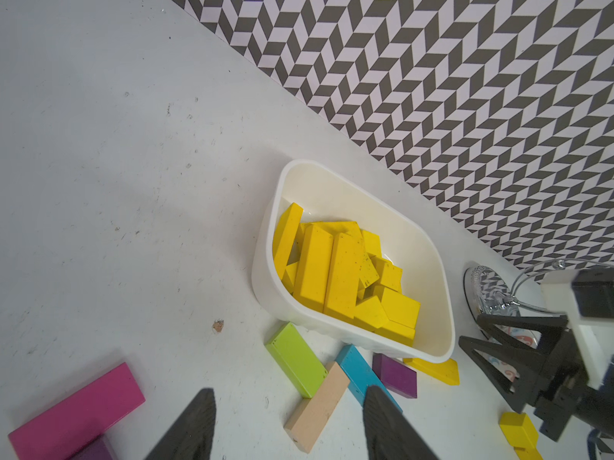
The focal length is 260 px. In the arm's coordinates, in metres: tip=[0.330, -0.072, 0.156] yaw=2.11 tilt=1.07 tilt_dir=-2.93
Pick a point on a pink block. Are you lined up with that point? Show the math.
Pink block: pixel (67, 427)
Spot straight below the gripper: (186, 396)
Error right in the picture ~ -0.072 m
Error up in the picture ~ -0.015 m
Picture right, in the arm's axes = (cos(yaw), sin(yaw)) = (cos(2.11), sin(2.11)) = (-0.513, 0.858)
Picture up, in the arm's axes = (-sin(yaw), cos(yaw)) = (-0.858, -0.513)
Move = error right * picture right + error up * picture up = -0.072 * (-0.513, 0.858) + (-0.015) * (-0.858, -0.513) = (0.050, -0.054) m
Goal = tip + move = (0.330, -0.072) + (0.050, -0.054) = (0.380, -0.126) m
Length of the move = sqrt(0.050**2 + (-0.054)**2) = 0.074 m
Lined up (within 0.02 m)? 0.074 >= 0.02, so no
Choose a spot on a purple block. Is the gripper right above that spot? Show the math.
Purple block: pixel (394, 374)
Spot straight below the gripper: (186, 396)
Error right in the picture ~ 0.231 m
Error up in the picture ~ 0.022 m
Picture right, in the arm's axes = (cos(yaw), sin(yaw)) = (cos(2.11), sin(2.11)) = (-0.513, 0.858)
Picture up, in the arm's axes = (-sin(yaw), cos(yaw)) = (-0.858, -0.513)
Move = error right * picture right + error up * picture up = 0.231 * (-0.513, 0.858) + 0.022 * (-0.858, -0.513) = (-0.137, 0.187) m
Goal = tip + move = (0.330, -0.072) + (-0.137, 0.187) = (0.193, 0.115) m
Length of the move = sqrt((-0.137)**2 + 0.187**2) = 0.232 m
Lined up (within 0.02 m)? 0.232 >= 0.02, so no
